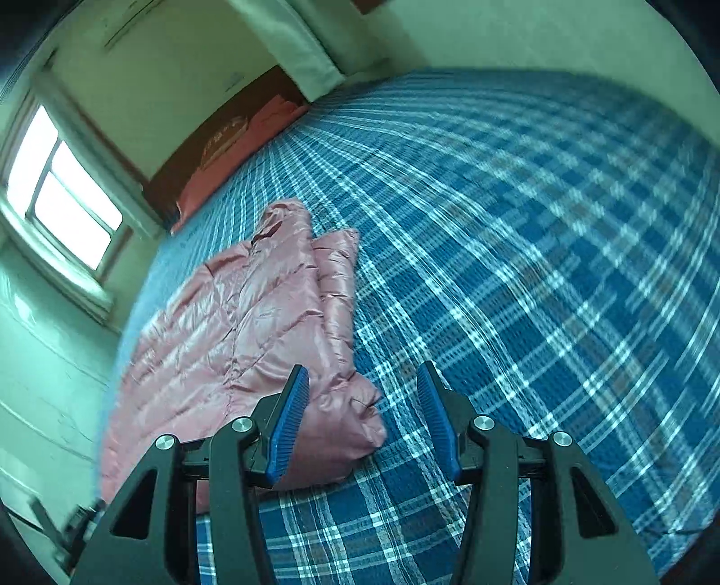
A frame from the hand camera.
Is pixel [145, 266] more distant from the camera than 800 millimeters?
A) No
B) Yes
B) Yes
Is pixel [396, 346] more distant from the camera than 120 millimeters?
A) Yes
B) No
A) Yes
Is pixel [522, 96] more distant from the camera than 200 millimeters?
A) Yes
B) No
A) Yes
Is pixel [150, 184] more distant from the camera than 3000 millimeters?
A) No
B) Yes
A) No
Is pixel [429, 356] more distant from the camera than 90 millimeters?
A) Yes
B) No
A) Yes
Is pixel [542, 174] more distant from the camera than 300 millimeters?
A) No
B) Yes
A) No
